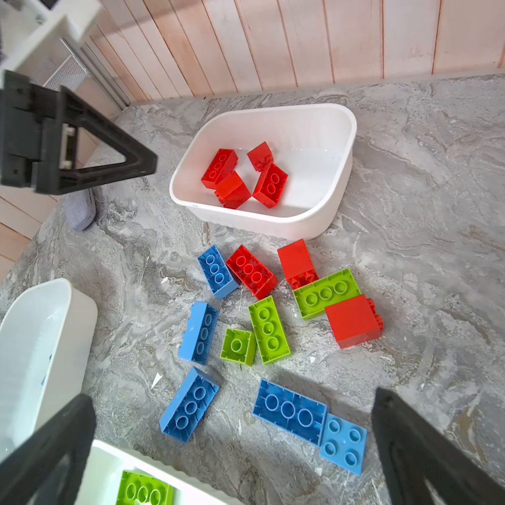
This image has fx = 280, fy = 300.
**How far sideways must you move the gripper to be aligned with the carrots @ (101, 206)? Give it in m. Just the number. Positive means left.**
Carrots not visible.

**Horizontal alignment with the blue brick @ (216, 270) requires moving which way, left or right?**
left

